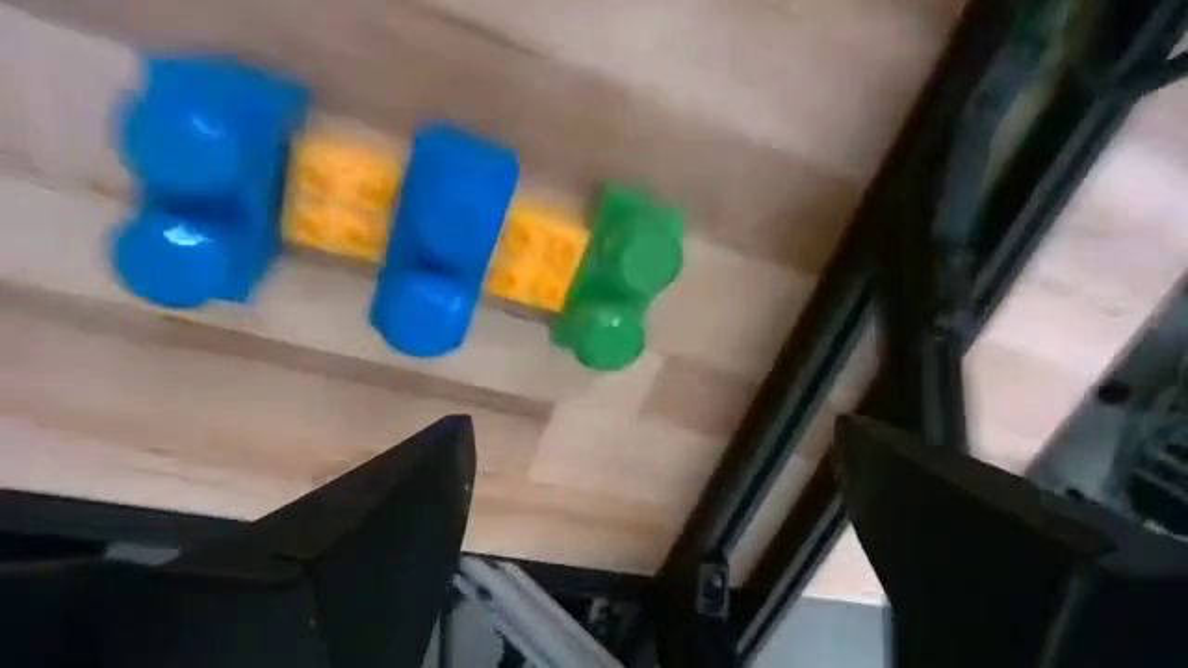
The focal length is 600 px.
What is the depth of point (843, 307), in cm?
25.6
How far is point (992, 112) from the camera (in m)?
0.21
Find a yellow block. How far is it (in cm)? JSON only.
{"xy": [546, 234], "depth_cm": 19.8}
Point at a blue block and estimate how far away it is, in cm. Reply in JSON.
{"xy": [464, 169], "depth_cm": 16.5}
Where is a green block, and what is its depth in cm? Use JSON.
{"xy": [633, 260], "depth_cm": 20.1}
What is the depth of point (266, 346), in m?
0.23
